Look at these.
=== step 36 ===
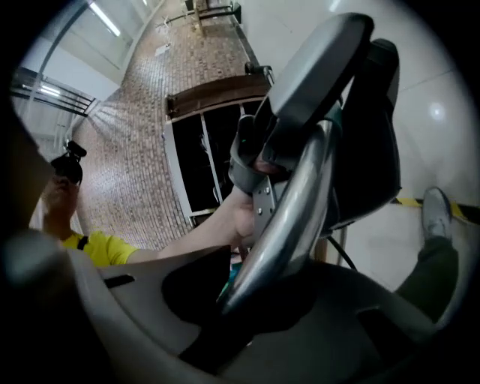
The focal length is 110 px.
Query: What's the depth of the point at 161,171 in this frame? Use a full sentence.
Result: The camera is separated from the point at 161,171 by 1.070 m.
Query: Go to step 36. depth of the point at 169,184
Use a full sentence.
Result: The distance from the camera to the point at 169,184 is 1.103 m.
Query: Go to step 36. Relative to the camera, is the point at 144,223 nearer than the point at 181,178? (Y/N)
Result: N.
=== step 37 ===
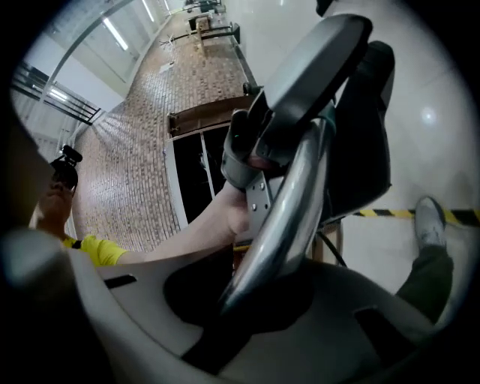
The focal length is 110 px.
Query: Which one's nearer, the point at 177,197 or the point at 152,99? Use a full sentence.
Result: In the comparison between the point at 177,197 and the point at 152,99, the closer to the camera is the point at 177,197.
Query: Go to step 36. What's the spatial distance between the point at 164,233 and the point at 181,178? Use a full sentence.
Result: Measured in 3D, the distance from the point at 164,233 to the point at 181,178 is 0.981 m.
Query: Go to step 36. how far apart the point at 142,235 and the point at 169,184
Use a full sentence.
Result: Taking depth into account, the point at 142,235 and the point at 169,184 are 0.902 m apart.
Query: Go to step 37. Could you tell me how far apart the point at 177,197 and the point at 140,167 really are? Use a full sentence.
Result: The distance separating the point at 177,197 and the point at 140,167 is roughly 0.869 m.
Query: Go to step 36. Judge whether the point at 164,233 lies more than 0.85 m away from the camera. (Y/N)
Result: Y.
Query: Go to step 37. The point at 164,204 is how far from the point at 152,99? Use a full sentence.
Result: A string stretched from the point at 152,99 to the point at 164,204 would measure 1.344 m.
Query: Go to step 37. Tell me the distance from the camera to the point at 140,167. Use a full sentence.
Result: Seen from the camera, the point at 140,167 lies at a depth of 1.065 m.
